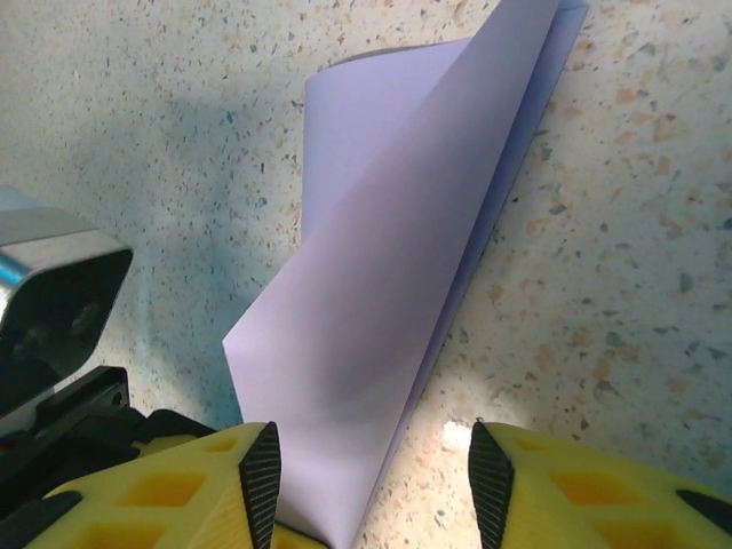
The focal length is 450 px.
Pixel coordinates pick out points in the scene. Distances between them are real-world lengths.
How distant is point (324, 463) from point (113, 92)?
236 millimetres

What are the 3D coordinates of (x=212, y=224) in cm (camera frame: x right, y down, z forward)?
(-6.4, -2.2, 18.3)

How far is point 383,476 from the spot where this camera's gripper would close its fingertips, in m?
0.042

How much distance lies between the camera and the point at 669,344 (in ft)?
0.260

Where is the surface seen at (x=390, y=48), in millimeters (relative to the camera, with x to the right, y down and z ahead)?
(6, -60, 117)

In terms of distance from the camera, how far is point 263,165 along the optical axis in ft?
0.515

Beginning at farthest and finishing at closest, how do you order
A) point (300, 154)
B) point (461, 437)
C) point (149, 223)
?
point (149, 223)
point (300, 154)
point (461, 437)

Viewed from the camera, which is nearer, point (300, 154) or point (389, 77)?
point (389, 77)

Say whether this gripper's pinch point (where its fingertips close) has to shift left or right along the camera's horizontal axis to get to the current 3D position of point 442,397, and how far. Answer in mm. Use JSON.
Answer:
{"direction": "right", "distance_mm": 17}

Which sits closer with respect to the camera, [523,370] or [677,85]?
[677,85]

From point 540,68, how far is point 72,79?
1.049ft

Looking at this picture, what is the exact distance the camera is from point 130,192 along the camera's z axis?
238 millimetres

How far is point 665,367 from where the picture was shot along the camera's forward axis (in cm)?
8.0

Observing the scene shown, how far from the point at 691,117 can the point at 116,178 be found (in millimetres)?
266

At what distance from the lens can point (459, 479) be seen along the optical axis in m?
0.111

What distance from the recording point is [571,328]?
9.1 centimetres

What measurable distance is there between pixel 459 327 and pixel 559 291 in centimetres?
2.6

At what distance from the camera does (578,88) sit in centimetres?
8.7

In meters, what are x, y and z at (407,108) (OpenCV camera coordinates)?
(0.010, -0.042, 0.110)

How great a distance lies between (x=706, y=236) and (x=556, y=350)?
3.4 centimetres

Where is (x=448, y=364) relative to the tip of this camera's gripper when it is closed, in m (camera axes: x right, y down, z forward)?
(0.019, -0.014, 0.018)

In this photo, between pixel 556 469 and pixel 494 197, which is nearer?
pixel 556 469

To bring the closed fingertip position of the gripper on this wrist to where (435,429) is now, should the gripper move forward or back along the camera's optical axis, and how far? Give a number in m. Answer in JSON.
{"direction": "forward", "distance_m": 0.022}

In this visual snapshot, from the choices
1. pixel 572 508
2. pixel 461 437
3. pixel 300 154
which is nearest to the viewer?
pixel 572 508

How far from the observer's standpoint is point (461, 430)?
0.110m

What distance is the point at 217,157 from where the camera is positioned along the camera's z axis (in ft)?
0.581

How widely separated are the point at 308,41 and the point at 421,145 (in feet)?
0.230
